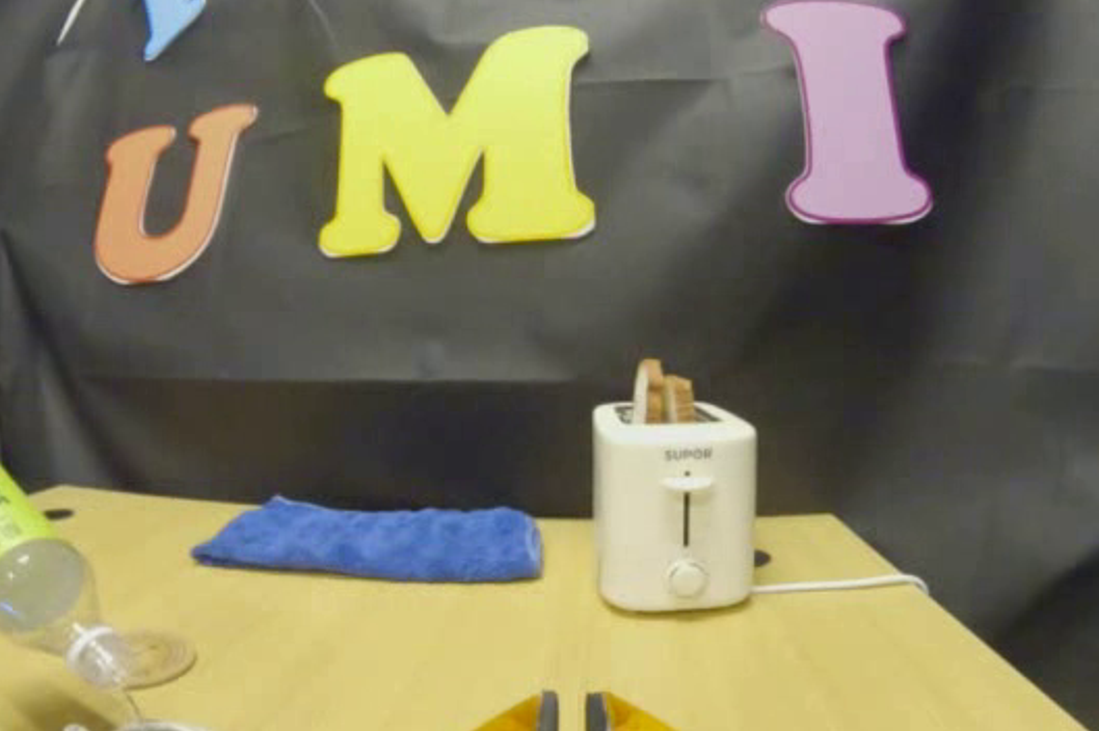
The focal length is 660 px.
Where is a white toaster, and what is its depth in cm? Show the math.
Location: (674, 501)
Opposite edges: (595, 506), (755, 506)
Size in the image = 755 − 595 = 160 px
Physical size ≈ 12.6 cm
Depth = focal length × physical size / size in the image = 660 × 12.6 / 160 = 52.0 cm
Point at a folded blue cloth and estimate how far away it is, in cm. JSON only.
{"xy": [372, 543], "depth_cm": 63.6}
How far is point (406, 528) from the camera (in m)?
0.69
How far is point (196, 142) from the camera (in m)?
0.81
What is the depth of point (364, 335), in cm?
77.9
